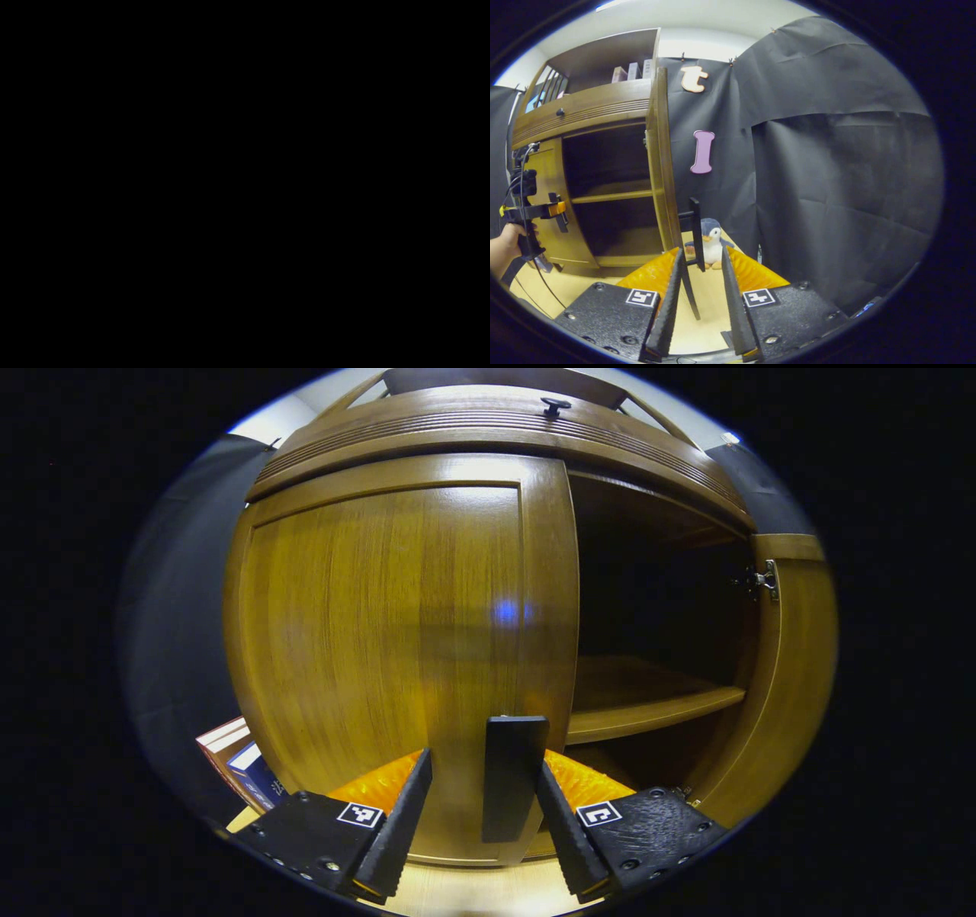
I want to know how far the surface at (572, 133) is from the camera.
approx. 9.6 in
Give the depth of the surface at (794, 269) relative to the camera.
approx. 26.7 in
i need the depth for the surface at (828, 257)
approx. 20.6 in
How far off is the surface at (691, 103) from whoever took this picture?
approx. 36.8 in
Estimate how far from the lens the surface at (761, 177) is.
approx. 38.2 in
